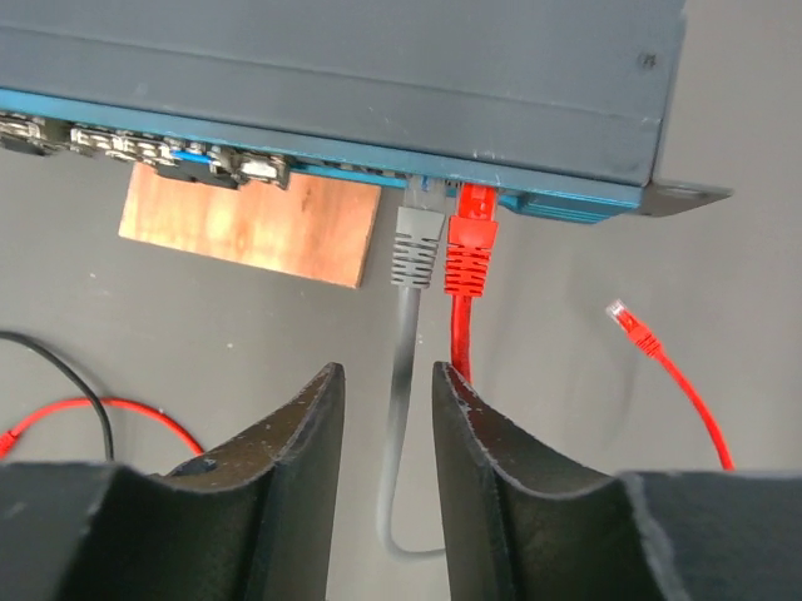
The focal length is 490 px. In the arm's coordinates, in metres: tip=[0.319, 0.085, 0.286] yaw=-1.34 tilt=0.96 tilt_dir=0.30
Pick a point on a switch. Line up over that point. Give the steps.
Switch: pixel (376, 75)
Going straight down, the gripper lands at: (388, 371)
Gap right in the picture: about -0.001 m
Gap up in the picture: about 0.078 m
Picture right, in the arm's axes = (cos(yaw), sin(yaw)) = (cos(-1.34), sin(-1.34)) = (0.229, -0.973)
Picture up, in the arm's axes = (-sin(yaw), cos(yaw)) = (0.973, 0.229)
Move = gap right * picture right + gap up * picture up = -0.001 * (0.229, -0.973) + 0.078 * (0.973, 0.229) = (0.076, 0.019) m
New position = tip + move = (0.319, 0.085) + (0.076, 0.019) = (0.395, 0.104) m
Distance to move = sqrt(0.076^2 + 0.019^2) = 0.078 m
Lined up to begin with (within 0.02 m)? 0.078 >= 0.02, so no
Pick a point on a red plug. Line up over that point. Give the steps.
Red plug: pixel (473, 238)
Going straight down, the gripper lands at: (388, 371)
Gap right in the picture: about 0.024 m
Gap up in the picture: about 0.038 m
Picture right, in the arm's axes = (cos(yaw), sin(yaw)) = (cos(-1.34), sin(-1.34)) = (0.229, -0.973)
Picture up, in the arm's axes = (-sin(yaw), cos(yaw)) = (0.973, 0.229)
Move = gap right * picture right + gap up * picture up = 0.024 * (0.229, -0.973) + 0.038 * (0.973, 0.229) = (0.042, -0.015) m
New position = tip + move = (0.319, 0.085) + (0.042, -0.015) = (0.361, 0.070) m
Distance to move = sqrt(0.042^2 + (-0.015)^2) = 0.045 m
Lined up to begin with (within 0.02 m)? 0.045 >= 0.02, so no
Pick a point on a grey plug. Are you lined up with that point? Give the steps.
Grey plug: pixel (417, 244)
Going straight down, the gripper lands at: (388, 371)
Gap right in the picture: about 0.009 m
Gap up in the picture: about 0.037 m
Picture right, in the arm's axes = (cos(yaw), sin(yaw)) = (cos(-1.34), sin(-1.34)) = (0.229, -0.973)
Picture up, in the arm's axes = (-sin(yaw), cos(yaw)) = (0.973, 0.229)
Move = gap right * picture right + gap up * picture up = 0.009 * (0.229, -0.973) + 0.037 * (0.973, 0.229) = (0.038, 0.000) m
New position = tip + move = (0.319, 0.085) + (0.038, 0.000) = (0.357, 0.085) m
Distance to move = sqrt(0.038^2 + 0.000^2) = 0.038 m
Lined up (within 0.02 m)? 0.038 >= 0.02, so no
